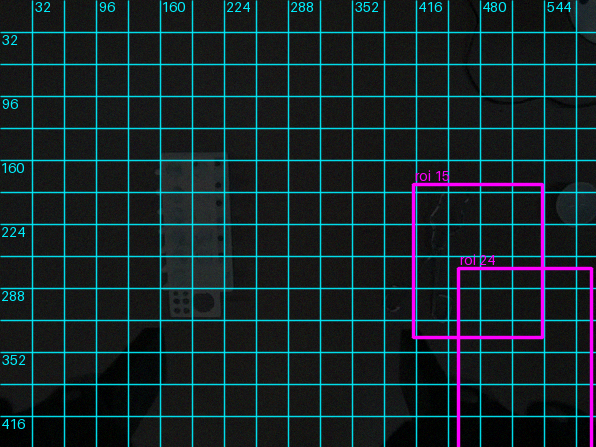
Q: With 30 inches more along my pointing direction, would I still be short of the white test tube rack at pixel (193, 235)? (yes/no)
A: No.
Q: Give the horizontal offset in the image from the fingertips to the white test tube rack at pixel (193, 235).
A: Left by 5.9 inches.
